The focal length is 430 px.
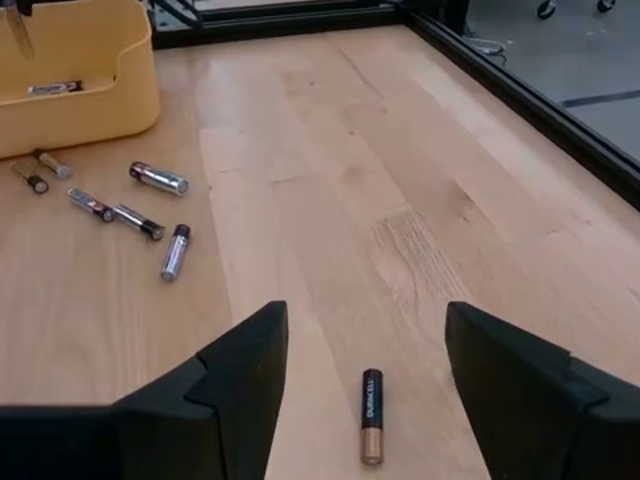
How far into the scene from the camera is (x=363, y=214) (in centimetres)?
32.0

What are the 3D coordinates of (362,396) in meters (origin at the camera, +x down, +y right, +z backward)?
(0.078, 0.021, -0.214)

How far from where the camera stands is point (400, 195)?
1.104ft

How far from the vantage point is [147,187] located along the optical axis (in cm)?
34.2

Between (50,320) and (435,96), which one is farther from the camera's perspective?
(435,96)

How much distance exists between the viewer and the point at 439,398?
0.703 ft

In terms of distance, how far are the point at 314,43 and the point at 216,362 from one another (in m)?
0.565

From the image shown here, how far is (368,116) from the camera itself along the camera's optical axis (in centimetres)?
42.6

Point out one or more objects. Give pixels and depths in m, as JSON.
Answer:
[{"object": "dark gold-tipped battery", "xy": [370, 414], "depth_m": 0.204}]

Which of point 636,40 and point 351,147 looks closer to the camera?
point 351,147

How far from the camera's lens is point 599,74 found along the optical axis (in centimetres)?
255.4

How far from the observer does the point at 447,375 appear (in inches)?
8.80

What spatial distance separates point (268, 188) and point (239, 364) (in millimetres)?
279

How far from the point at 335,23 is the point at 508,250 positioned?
0.439 metres

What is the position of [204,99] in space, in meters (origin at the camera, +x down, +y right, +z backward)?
(-0.146, -0.120, -0.452)

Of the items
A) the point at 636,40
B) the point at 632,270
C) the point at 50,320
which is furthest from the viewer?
the point at 636,40

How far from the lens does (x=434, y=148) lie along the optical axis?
0.385 metres

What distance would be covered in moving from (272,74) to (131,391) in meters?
0.387
